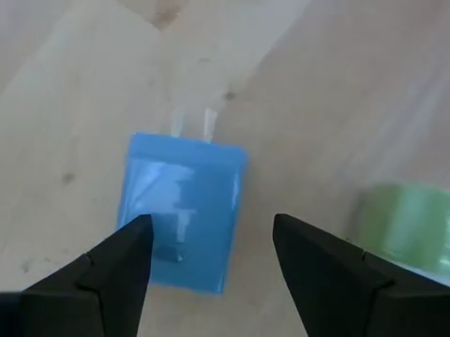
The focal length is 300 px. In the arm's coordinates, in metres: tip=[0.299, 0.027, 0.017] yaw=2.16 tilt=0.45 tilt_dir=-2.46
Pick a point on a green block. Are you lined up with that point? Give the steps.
Green block: pixel (411, 229)
Where the gripper would land: (210, 223)
Offset right in the image ≈ 0.074 m
Offset up in the image ≈ -0.003 m
Image right, in the arm's axes = (cos(yaw), sin(yaw)) = (cos(2.16), sin(2.16)) = (-0.556, 0.831)
Image up, in the arm's axes = (-sin(yaw), cos(yaw)) = (-0.831, -0.556)
Move = offset right × image right + offset up × image up = 0.074 × (-0.556, 0.831) + (-0.003) × (-0.831, -0.556) = (-0.039, 0.063) m
Target = tip + move = (0.299, 0.027) + (-0.039, 0.063) = (0.260, 0.090) m
Length of the move = √((-0.039)² + 0.063²) = 0.074 m
Lined up (within 0.02 m)? 0.074 ≥ 0.02, so no
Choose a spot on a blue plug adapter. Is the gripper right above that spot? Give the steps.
Blue plug adapter: pixel (181, 211)
Where the gripper would land: (210, 223)
Offset right in the image ≈ -0.012 m
Offset up in the image ≈ 0.004 m
Image right, in the arm's axes = (cos(yaw), sin(yaw)) = (cos(2.16), sin(2.16)) = (-0.556, 0.831)
Image up, in the arm's axes = (-sin(yaw), cos(yaw)) = (-0.831, -0.556)
Move = offset right × image right + offset up × image up = -0.012 × (-0.556, 0.831) + 0.004 × (-0.831, -0.556) = (0.003, -0.012) m
Target = tip + move = (0.299, 0.027) + (0.003, -0.012) = (0.302, 0.015) m
Length of the move = √(0.003² + (-0.012)²) = 0.012 m
Lined up (within 0.02 m)? 0.012 < 0.02, so yes
